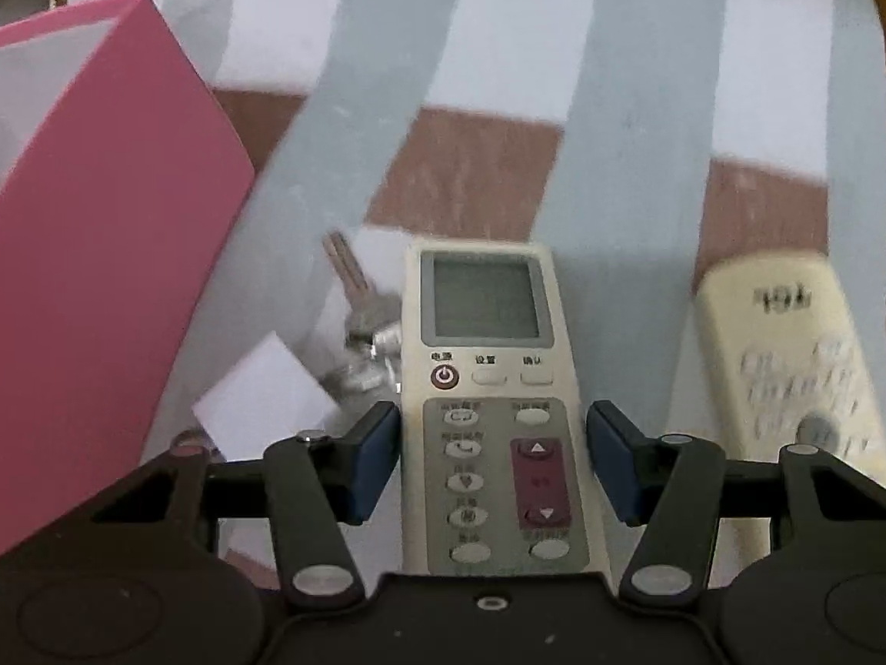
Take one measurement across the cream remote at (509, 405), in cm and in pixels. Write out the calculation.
Real size ≈ 4.3 cm
Endpoints: (402, 408), (579, 404)
Size in the image = sqrt((579 - 402)^2 + (408 - 404)^2) = 177 px
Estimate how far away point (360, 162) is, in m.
0.24
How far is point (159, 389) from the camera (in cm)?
20.1
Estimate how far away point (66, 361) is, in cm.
15.2
